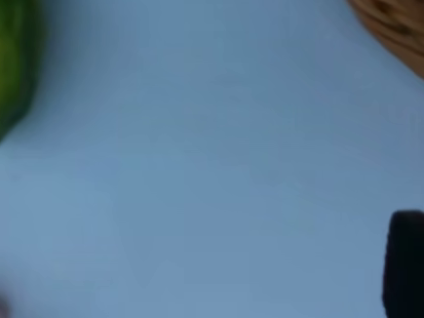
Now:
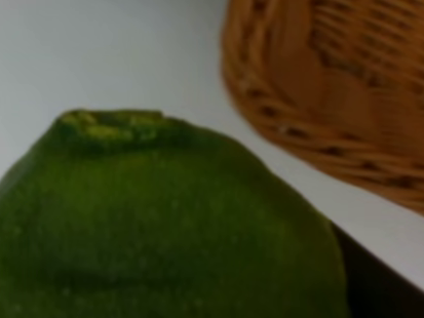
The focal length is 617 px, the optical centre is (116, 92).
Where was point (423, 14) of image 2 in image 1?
out of view
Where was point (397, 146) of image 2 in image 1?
out of view
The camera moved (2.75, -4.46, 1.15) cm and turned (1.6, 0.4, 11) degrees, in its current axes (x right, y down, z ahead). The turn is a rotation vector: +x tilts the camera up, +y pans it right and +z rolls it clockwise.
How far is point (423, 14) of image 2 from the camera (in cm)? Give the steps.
In image 1: out of view, so can't triangulate
Depth ≈ 23.8 cm
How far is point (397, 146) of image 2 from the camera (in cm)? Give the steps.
In image 1: out of view, so can't triangulate
Depth ≈ 19.7 cm
